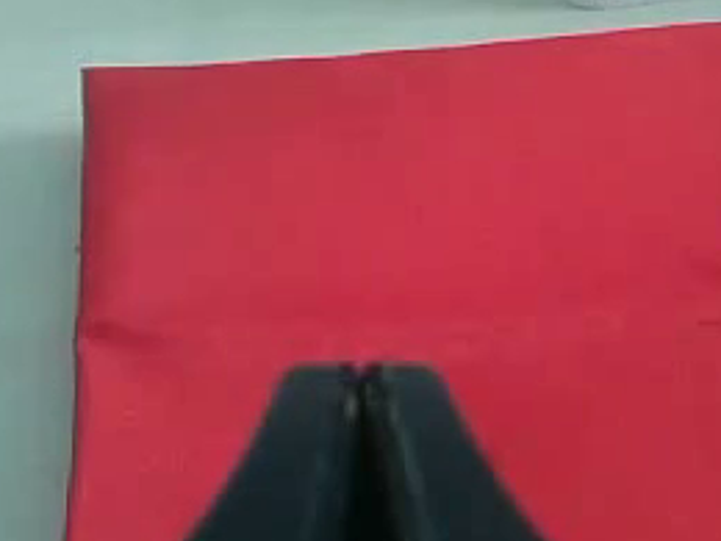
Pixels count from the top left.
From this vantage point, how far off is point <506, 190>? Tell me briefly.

Relative to the camera, point <506, 190> sits at a depth of 15.5 inches.

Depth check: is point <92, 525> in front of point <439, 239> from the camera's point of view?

Yes.

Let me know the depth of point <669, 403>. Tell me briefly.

The depth of point <669, 403> is 13.6 inches.

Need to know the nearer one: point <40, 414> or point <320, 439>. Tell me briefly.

Weighing point <40, 414> against point <320, 439> for camera distance, the nearer is point <320, 439>.

